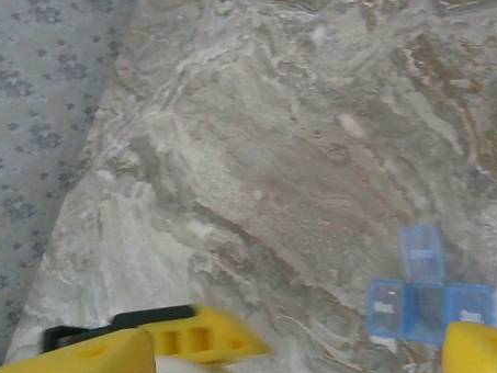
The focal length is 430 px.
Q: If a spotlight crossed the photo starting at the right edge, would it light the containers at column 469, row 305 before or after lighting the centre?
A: Before.
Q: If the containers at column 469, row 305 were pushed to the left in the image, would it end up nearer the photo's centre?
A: Yes.
